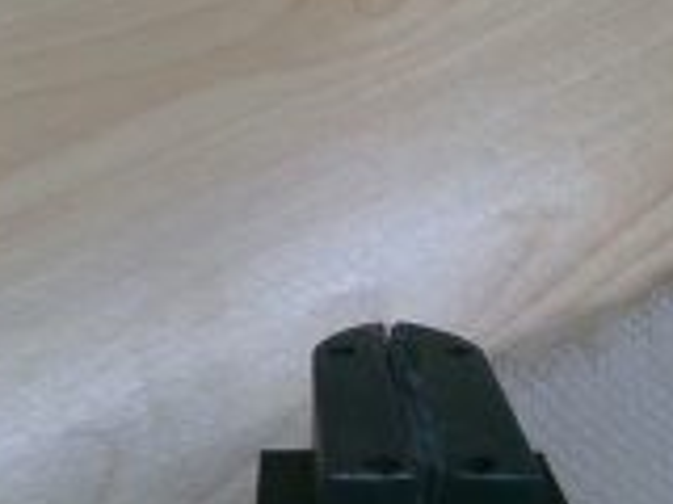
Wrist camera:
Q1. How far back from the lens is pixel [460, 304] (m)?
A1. 0.158 m or so.

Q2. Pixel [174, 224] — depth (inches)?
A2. 6.1 in.

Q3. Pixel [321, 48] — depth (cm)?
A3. About 17.9 cm.

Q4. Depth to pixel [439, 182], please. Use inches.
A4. Roughly 6.7 in from the viewpoint.

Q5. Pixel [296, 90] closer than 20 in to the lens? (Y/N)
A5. Y.

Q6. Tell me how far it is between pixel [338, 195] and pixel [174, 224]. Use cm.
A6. Close to 3.0 cm.

